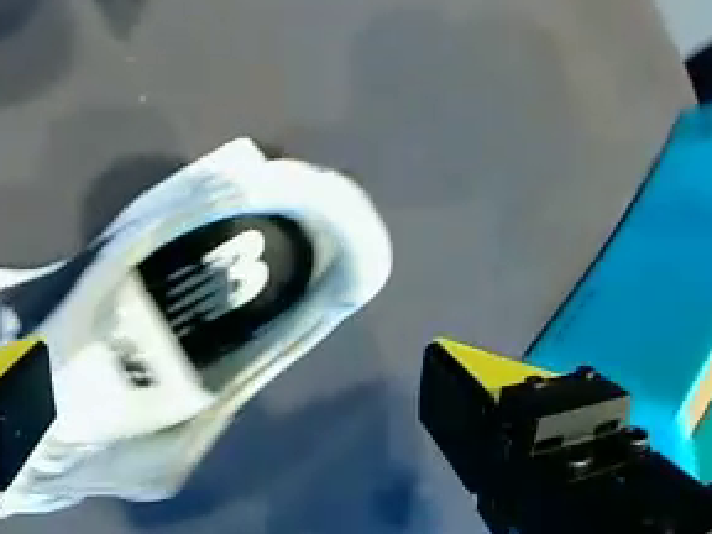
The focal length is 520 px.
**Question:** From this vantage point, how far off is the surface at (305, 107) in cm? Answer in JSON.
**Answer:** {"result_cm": 27}

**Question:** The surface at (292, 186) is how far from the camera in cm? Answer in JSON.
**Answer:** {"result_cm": 17}

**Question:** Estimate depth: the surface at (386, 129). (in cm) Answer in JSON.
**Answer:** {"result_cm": 29}

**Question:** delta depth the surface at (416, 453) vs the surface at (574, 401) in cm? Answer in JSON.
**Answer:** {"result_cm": 26}

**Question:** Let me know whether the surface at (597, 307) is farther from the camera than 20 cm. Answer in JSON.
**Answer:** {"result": true}

